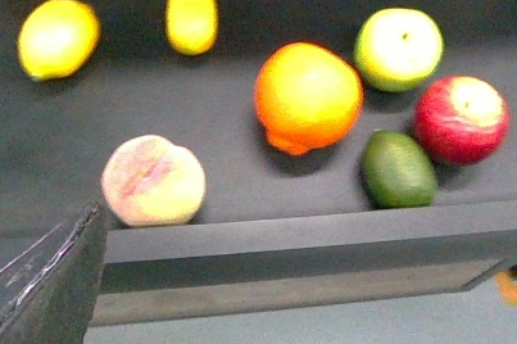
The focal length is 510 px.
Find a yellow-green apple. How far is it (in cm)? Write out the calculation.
Position in the image: (399, 44)
Endpoints: (354, 50), (441, 50)
Size in the image = 441 - 354 = 87 px
Real size ≈ 8.3 cm
Distance from the camera = focal length × real size / size in the image = 510 × 8.3 / 87 = 48.7 cm
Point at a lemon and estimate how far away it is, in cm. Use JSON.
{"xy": [59, 36], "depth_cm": 47.2}
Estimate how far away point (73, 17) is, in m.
0.487
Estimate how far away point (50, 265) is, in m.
0.078
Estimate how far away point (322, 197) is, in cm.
44.7
